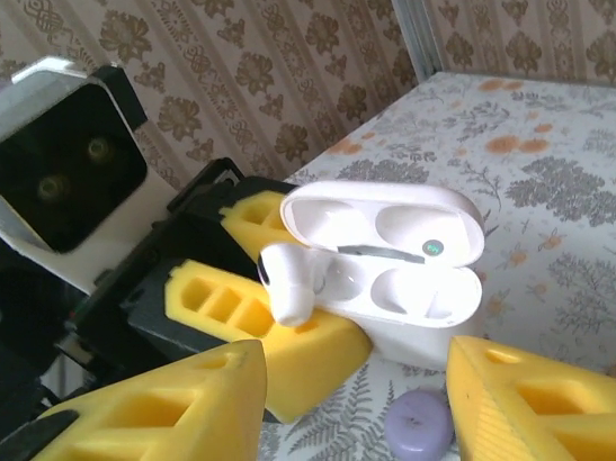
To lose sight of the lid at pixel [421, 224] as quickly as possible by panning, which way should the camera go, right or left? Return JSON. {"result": "left"}
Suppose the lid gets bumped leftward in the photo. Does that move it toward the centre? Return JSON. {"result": "yes"}
